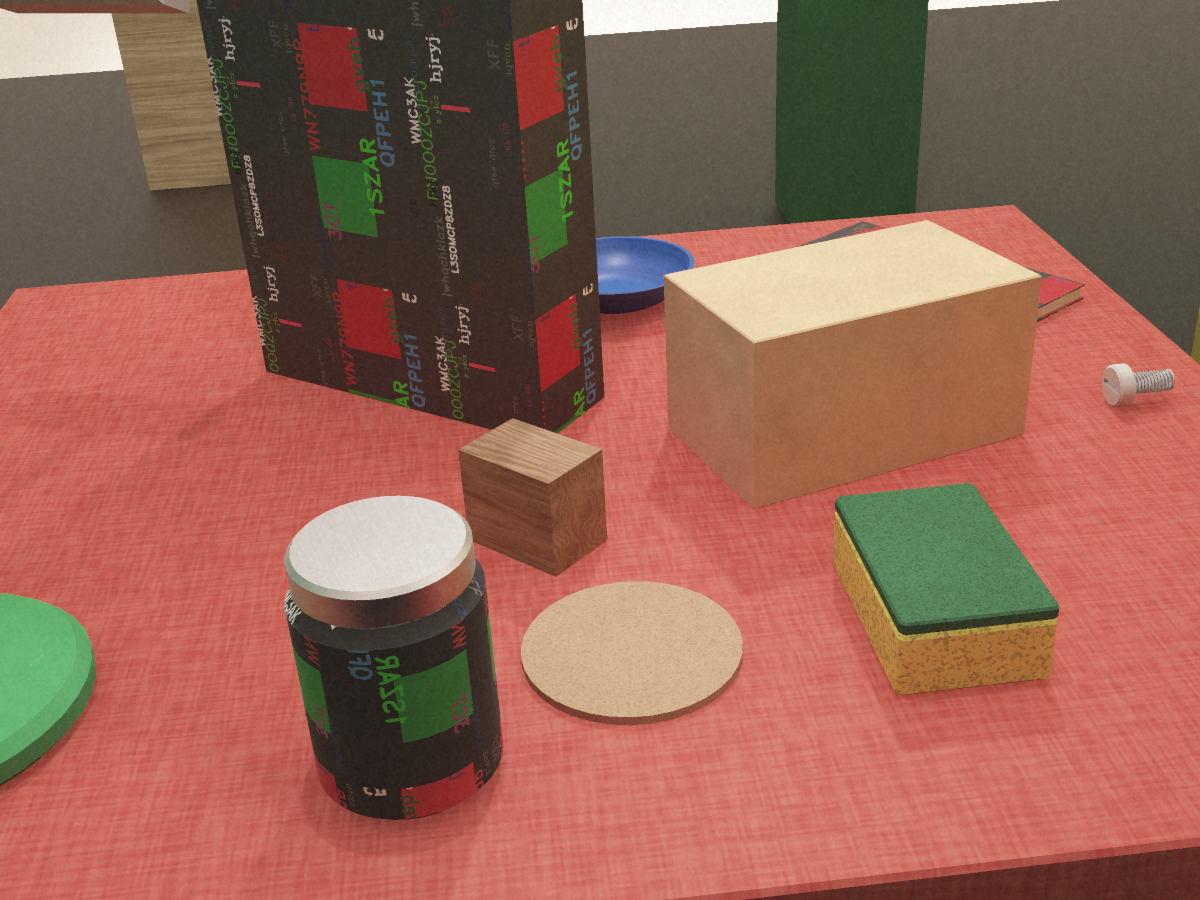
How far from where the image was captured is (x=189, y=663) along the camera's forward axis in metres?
0.571

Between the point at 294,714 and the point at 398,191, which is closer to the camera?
the point at 294,714

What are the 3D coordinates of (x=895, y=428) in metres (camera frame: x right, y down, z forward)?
(0.146, -0.011, 0.668)

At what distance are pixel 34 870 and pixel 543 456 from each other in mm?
264

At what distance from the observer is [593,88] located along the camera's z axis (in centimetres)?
427.7

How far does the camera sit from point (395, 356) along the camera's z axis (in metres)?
0.756

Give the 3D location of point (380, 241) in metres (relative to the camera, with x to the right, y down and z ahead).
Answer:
(-0.117, -0.112, 0.723)

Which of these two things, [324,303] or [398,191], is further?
[324,303]

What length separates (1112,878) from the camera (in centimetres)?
45.9

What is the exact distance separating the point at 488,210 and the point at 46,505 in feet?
0.896

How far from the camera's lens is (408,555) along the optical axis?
0.451m

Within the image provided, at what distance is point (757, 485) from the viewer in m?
0.649

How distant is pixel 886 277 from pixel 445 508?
296 mm

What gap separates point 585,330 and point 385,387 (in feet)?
0.407

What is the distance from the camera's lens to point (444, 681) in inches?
17.90

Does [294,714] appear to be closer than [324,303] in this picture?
Yes

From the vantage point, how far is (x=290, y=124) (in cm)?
72.1

